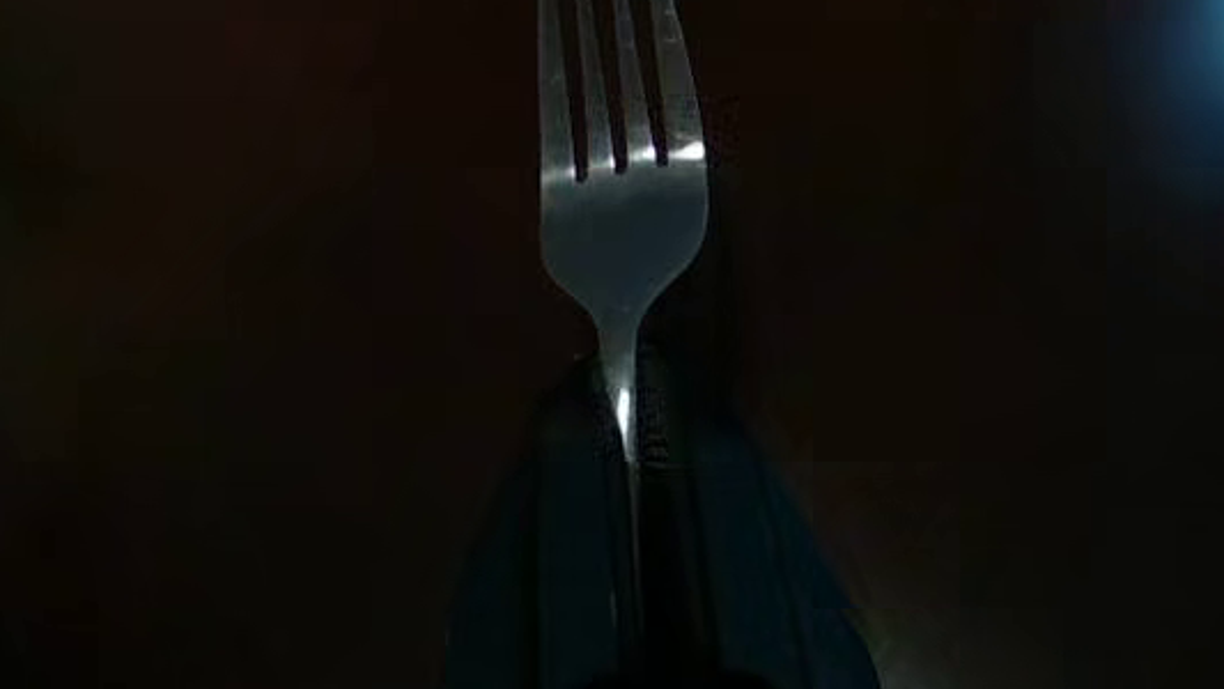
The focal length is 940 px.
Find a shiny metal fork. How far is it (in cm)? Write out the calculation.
Location: (623, 221)
Opposite edges: (543, 201), (706, 198)
Size in the image = √((706 − 543)² + (201 − 198)²) = 163 px
Real size ≈ 2.0 cm
Distance from the camera = focal length × real size / size in the image = 940 × 2.0 / 163 = 11.5 cm
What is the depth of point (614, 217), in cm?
11.2
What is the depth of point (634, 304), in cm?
10.4
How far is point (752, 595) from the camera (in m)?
0.070
